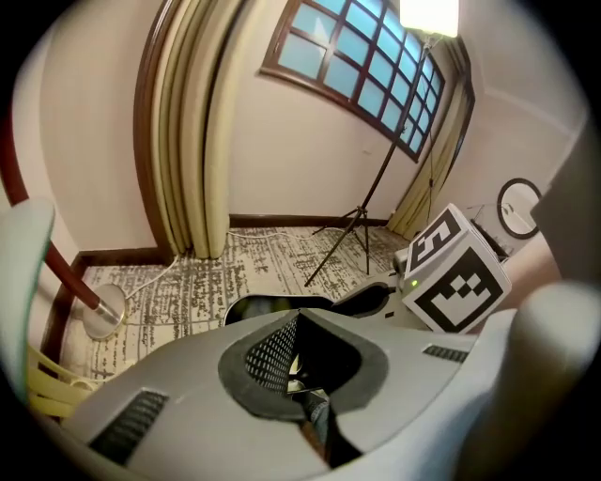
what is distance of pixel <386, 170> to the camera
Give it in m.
1.162 m

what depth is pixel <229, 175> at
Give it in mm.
717 mm

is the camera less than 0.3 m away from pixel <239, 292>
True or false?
false

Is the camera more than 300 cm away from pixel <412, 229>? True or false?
false

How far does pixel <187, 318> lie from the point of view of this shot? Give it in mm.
439 mm

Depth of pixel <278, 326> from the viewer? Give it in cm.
8.3 cm

